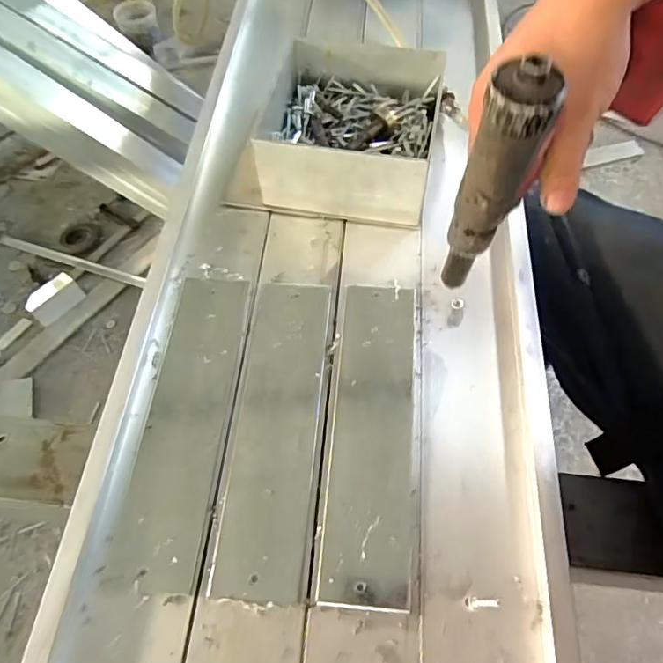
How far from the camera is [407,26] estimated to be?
0.671m

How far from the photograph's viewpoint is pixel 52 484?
1.580ft

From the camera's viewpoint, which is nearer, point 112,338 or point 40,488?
point 40,488

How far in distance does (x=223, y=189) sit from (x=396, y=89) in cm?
20.2

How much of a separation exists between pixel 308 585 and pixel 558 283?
1.152ft

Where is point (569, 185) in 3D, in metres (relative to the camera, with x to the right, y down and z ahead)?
(0.144, -0.088, 0.322)

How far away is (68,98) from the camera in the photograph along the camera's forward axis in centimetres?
99.5

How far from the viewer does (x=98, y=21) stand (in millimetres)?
1103

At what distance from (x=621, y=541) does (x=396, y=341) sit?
0.793ft

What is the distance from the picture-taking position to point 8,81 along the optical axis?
0.938 meters

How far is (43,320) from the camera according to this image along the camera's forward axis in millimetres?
1071

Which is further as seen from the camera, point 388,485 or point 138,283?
point 138,283

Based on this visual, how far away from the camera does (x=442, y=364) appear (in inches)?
16.55

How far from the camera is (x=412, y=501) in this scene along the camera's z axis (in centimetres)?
36.7

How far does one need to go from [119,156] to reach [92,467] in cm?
81.4

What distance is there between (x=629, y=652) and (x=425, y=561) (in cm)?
62.2

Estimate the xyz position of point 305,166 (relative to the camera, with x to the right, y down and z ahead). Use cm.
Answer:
(-2.2, -14.0, 45.3)

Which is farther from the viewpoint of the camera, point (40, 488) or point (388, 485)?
point (40, 488)

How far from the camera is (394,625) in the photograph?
0.330m

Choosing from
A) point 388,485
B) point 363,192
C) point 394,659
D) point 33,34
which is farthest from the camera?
point 33,34

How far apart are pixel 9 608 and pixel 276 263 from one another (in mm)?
750

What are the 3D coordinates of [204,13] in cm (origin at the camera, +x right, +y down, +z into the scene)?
(-39.3, -98.5, 165.6)

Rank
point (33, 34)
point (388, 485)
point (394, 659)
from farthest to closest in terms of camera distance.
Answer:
point (33, 34) → point (388, 485) → point (394, 659)
